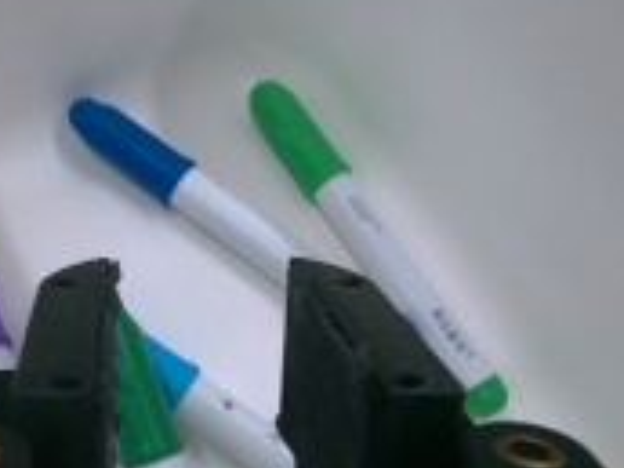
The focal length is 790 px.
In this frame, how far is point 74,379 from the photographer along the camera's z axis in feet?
0.245

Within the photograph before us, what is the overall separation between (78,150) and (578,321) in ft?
0.541

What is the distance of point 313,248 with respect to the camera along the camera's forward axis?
0.275 m

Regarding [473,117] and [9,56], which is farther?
[473,117]

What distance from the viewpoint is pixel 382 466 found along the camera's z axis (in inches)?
2.99

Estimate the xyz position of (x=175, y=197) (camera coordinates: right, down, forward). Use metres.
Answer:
(-0.045, -0.012, 0.259)

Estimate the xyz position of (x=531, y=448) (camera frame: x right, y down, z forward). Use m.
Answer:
(0.019, 0.019, 0.075)

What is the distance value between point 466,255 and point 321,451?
0.609 feet

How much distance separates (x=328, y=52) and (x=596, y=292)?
11.0cm

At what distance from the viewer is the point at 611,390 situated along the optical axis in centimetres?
24.4

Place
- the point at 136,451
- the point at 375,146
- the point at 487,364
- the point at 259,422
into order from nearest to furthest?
the point at 136,451
the point at 259,422
the point at 487,364
the point at 375,146

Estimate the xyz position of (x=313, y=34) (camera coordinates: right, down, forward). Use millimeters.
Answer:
(-1, -66, 271)

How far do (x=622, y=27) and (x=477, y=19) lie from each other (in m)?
0.040

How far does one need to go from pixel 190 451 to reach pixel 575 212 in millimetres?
125

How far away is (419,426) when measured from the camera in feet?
0.248

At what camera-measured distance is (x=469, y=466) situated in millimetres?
73

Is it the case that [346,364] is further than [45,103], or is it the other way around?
[45,103]

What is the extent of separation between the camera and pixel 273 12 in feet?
0.887

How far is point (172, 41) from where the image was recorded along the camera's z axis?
0.267 metres

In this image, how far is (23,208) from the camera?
0.251 m

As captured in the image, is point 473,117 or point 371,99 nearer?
point 473,117

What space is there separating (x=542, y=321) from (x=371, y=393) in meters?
0.187

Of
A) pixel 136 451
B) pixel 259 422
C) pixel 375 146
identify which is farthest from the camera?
pixel 375 146
